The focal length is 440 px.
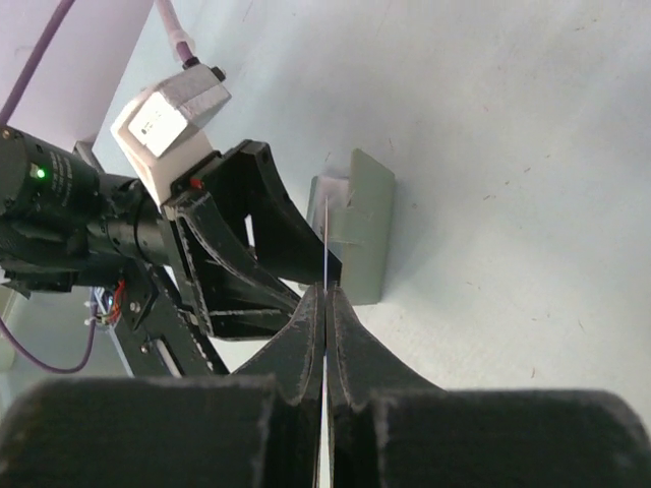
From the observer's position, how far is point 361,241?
1.049 feet

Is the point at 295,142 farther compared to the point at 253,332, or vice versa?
the point at 295,142

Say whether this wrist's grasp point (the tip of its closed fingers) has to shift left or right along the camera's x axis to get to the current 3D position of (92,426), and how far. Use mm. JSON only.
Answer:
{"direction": "left", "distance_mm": 16}

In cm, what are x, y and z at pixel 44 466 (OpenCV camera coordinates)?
(-1.9, 1.5, 2.9)

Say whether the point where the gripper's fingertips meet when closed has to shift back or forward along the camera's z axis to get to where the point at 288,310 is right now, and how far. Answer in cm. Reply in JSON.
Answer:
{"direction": "forward", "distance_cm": 11.7}

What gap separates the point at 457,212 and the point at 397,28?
0.576 ft

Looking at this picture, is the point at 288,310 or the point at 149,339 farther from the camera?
the point at 149,339

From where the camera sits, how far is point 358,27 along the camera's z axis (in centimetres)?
40.2

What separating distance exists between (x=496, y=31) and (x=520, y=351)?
0.750 ft

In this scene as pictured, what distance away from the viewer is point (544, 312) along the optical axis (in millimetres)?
273

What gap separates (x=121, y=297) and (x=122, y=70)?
40.8 centimetres

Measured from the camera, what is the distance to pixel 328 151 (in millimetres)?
406

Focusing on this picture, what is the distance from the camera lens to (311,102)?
427 mm

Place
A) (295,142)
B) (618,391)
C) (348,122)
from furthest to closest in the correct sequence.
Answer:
(295,142)
(348,122)
(618,391)

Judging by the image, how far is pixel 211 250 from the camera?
0.241m

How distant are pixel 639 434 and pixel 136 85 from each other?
753 mm

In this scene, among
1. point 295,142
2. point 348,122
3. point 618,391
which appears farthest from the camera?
point 295,142

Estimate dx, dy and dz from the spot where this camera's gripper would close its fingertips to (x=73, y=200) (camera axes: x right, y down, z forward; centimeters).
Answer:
(-14.8, -4.2, 10.7)

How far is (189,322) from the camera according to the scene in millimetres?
506

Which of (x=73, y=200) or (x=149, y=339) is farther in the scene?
(x=149, y=339)

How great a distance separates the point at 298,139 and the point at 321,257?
172 millimetres

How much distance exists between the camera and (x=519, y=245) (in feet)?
0.947

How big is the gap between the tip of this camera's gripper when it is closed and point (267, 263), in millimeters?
171

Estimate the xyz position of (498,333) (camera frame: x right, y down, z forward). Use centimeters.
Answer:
(11.5, 6.0, 28.9)

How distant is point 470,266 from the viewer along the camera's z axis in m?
0.307

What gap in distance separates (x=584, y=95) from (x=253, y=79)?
0.338m

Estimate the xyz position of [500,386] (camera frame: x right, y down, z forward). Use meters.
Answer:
(0.114, 0.093, 0.283)
